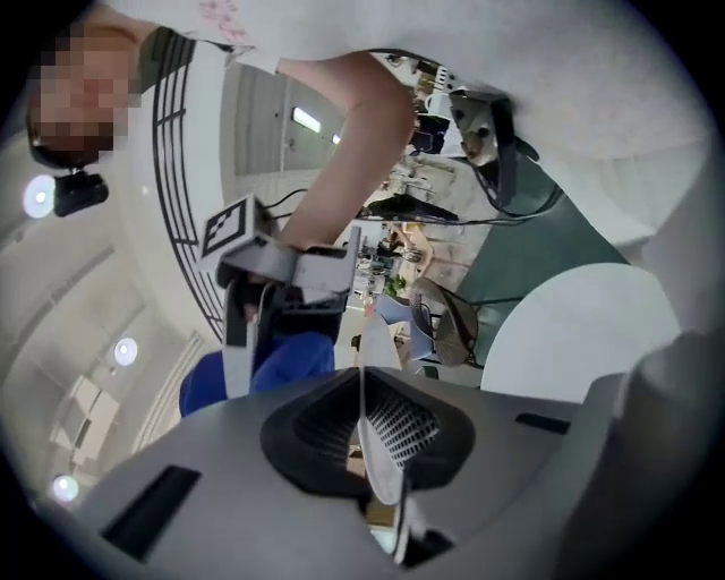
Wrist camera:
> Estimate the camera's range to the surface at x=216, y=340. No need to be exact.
341 cm
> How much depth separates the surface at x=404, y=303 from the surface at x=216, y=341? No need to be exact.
209 cm
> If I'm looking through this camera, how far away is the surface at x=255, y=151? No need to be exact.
167 cm
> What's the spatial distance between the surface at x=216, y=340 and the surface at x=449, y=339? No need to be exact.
486 cm
